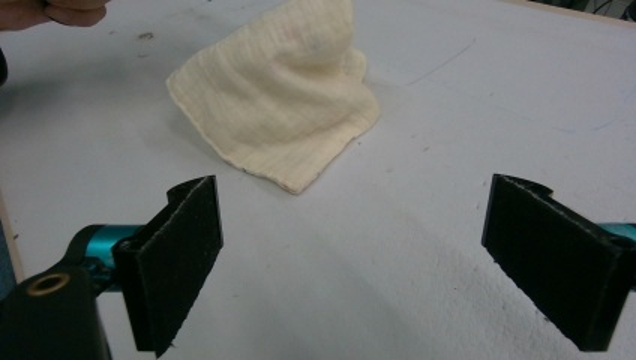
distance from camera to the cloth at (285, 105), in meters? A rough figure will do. 0.22 meters
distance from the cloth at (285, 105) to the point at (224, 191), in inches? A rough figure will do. 3 inches
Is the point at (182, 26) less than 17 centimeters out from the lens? Nope
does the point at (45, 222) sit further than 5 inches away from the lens Yep
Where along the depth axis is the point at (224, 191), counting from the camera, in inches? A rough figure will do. 8 inches
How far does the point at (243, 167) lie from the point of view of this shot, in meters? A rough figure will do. 0.22 meters
